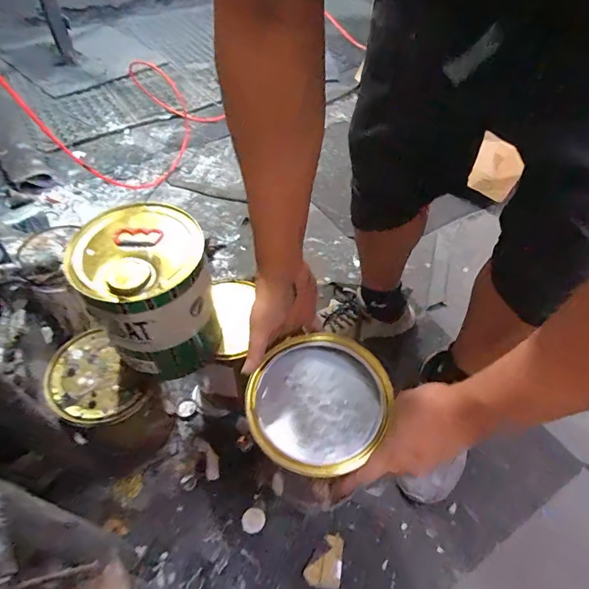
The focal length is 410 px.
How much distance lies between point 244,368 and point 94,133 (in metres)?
1.255

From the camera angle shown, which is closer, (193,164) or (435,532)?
(435,532)

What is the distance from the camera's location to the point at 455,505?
2.254 feet

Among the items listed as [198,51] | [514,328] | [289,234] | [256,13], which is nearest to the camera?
[256,13]

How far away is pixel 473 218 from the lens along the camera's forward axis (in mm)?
1084

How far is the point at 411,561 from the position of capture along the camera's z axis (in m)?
0.645

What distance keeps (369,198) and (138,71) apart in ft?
4.484

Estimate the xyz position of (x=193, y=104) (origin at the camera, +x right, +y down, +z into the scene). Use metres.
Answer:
(-0.369, -0.693, 1.497)

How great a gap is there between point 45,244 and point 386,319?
68.4 cm

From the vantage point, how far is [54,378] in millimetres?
612

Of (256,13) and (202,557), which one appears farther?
(202,557)

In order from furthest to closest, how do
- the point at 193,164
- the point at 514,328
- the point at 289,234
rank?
the point at 193,164, the point at 514,328, the point at 289,234

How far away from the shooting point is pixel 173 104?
1.481 metres

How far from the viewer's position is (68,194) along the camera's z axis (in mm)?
1184

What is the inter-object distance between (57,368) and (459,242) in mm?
939

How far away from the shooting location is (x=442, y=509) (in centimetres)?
68.5

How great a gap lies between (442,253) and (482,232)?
0.388 feet

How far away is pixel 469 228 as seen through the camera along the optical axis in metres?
1.076

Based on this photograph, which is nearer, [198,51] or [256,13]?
[256,13]

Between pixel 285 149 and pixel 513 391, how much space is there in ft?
0.964

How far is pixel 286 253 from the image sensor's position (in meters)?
0.447

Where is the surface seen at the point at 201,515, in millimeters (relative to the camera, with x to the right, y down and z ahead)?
(-157, 372, 692)

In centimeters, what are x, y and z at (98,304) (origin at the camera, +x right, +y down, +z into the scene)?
(-22.6, 1.1, 47.4)
